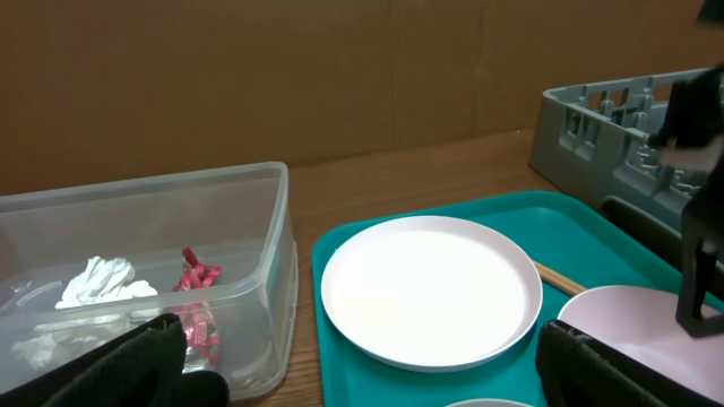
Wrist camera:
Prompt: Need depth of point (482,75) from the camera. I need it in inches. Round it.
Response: 24in.

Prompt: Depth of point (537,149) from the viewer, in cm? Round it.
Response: 51cm.

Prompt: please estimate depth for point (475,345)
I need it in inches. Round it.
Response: 11in.

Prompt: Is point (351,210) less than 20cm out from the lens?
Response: Nope.

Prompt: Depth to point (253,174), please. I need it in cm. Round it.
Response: 36cm.

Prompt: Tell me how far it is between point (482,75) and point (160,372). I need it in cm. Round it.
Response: 62cm.

